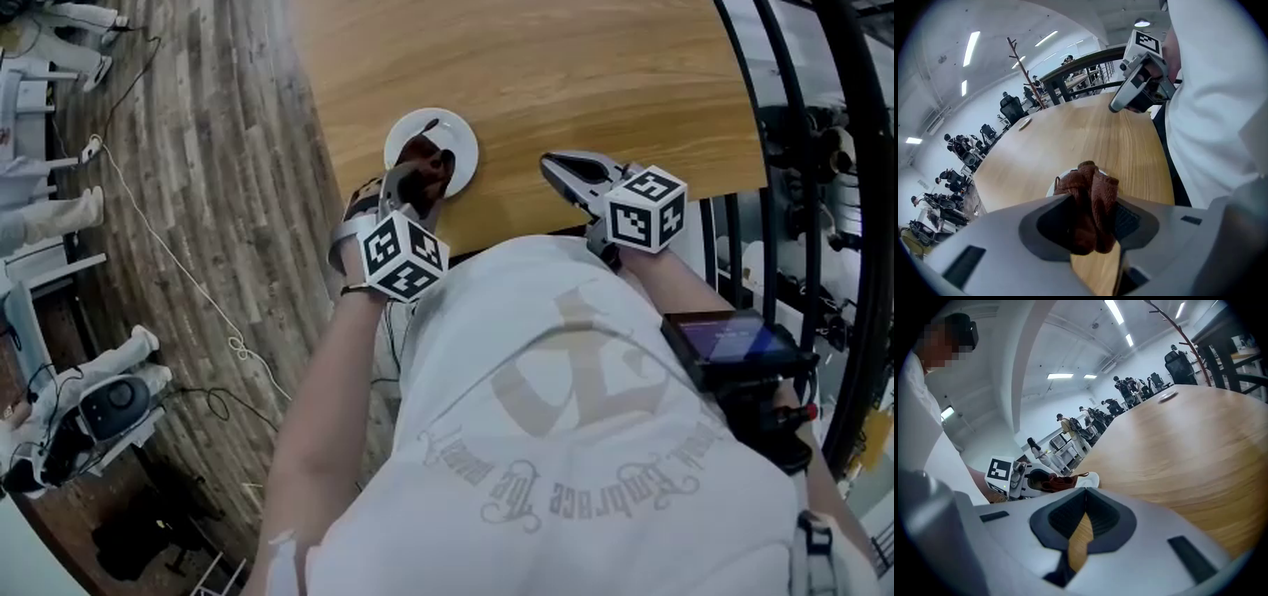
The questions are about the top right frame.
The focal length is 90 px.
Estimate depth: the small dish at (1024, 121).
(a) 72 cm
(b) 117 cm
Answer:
(a)
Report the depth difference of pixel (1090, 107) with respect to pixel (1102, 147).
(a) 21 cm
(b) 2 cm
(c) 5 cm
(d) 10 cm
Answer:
(a)
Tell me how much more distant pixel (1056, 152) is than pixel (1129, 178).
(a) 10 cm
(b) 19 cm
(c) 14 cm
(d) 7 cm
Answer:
(c)
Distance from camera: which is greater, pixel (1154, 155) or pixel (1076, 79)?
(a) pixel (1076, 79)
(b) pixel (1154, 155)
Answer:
(a)
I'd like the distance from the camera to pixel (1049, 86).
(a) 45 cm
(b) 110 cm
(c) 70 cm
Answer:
(c)
